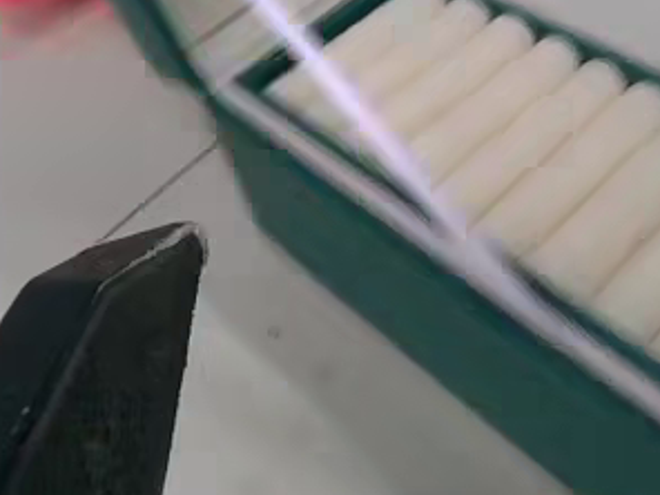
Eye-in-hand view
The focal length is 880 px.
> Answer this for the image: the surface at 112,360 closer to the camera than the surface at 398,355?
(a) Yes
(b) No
a
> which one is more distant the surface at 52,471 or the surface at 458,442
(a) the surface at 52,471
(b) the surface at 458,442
b
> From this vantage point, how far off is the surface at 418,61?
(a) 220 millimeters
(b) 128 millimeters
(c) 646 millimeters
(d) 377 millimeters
a
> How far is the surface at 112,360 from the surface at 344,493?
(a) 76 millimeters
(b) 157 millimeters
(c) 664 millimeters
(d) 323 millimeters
b
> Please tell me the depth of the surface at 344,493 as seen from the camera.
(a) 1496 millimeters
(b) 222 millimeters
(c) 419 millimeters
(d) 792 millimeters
b
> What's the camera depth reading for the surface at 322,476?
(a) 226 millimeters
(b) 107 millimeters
a
